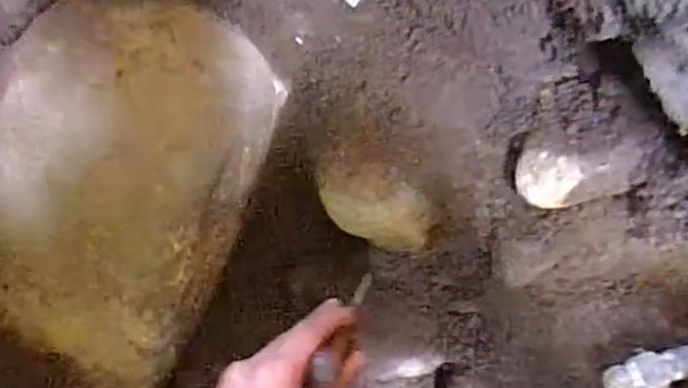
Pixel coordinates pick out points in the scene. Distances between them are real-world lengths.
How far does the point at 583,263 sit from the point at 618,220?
45mm

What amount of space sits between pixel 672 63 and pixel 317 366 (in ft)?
0.908

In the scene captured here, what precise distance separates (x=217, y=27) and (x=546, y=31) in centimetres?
25.2

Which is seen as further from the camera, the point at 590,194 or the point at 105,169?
the point at 590,194

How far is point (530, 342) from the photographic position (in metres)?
0.601

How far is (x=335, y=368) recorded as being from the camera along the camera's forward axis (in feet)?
1.285

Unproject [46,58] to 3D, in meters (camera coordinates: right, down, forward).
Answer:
(-0.220, -0.101, 0.472)

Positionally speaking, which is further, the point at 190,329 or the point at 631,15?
the point at 190,329

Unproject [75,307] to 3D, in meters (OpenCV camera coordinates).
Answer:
(-0.209, 0.089, 0.506)

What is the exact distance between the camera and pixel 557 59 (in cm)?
54.4

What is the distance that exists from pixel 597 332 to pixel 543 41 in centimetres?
24.6

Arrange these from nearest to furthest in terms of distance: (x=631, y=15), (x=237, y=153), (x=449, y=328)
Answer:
(x=631, y=15) < (x=237, y=153) < (x=449, y=328)

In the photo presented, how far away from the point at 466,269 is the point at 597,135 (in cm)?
17.4

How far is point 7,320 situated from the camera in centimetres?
52.6

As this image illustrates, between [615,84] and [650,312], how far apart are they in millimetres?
199

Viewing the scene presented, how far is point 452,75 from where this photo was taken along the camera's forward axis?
562mm

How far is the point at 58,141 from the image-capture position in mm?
473

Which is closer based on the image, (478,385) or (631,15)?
(631,15)

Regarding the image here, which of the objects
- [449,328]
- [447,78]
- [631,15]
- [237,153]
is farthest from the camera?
[449,328]

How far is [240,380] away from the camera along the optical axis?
35.9 centimetres

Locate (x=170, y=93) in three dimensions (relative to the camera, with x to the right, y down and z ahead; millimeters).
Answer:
(-120, -70, 453)

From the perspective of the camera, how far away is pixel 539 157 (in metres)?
0.526

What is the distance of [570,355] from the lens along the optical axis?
59.2cm
